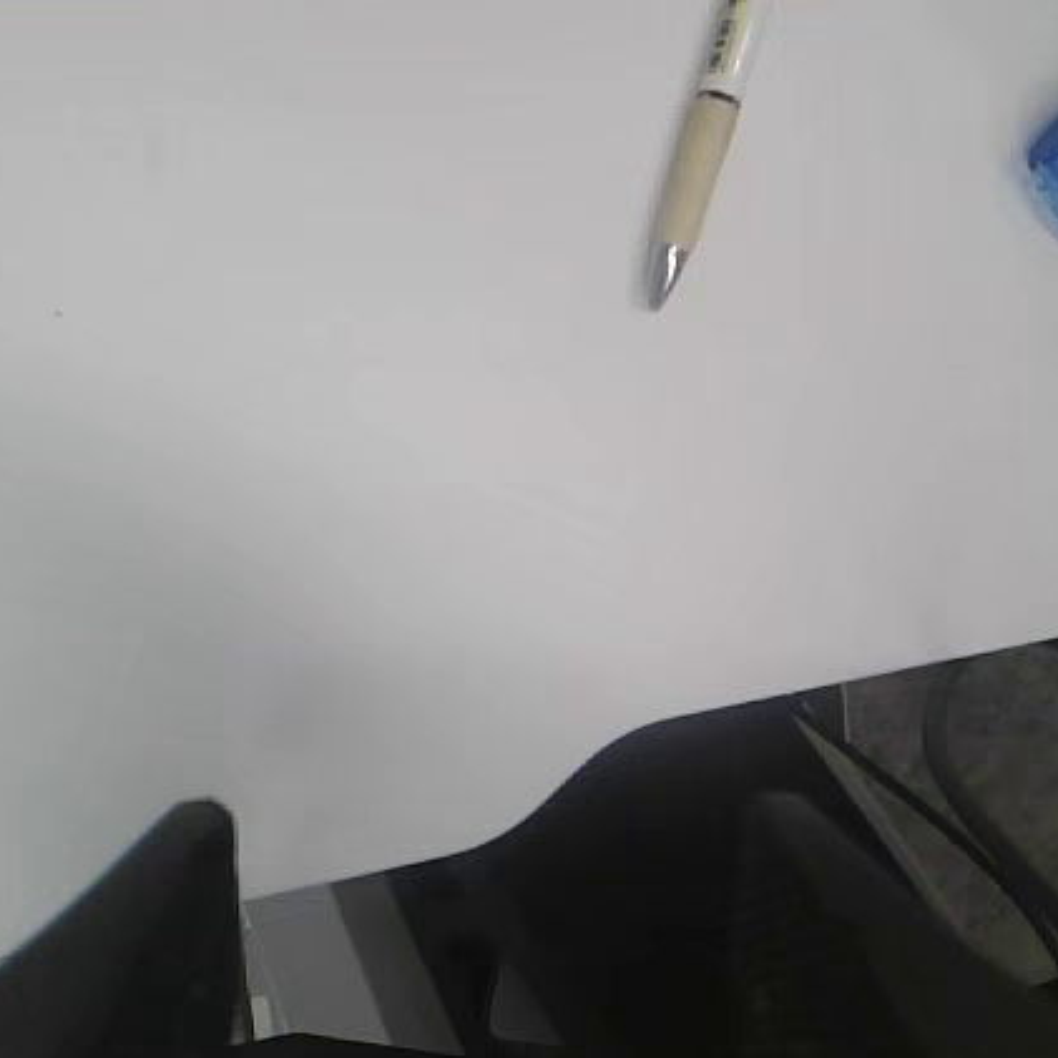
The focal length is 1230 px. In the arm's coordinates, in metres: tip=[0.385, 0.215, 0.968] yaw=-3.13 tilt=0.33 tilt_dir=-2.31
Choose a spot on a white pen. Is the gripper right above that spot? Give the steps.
White pen: pixel (712, 114)
Going straight down, the gripper lands at: (296, 588)
Error right in the image ~ 0.105 m
Error up in the image ~ 0.121 m
Image right, in the arm's axes = (cos(yaw), sin(yaw)) = (cos(-3.13), sin(-3.13)) = (-1.000, -0.012)
Image up, in the arm's axes = (-sin(yaw), cos(yaw)) = (0.012, -1.000)
Move = error right * image right + error up * image up = 0.105 * (-1.000, -0.012) + 0.121 * (0.012, -1.000) = (-0.104, -0.122) m
Goal = tip + move = (0.385, 0.215) + (-0.104, -0.122) = (0.281, 0.093) m
Distance to move = sqrt((-0.104)**2 + (-0.122)**2) = 0.160 m
Lined up (within 0.02 m)? 0.160 >= 0.02, so no
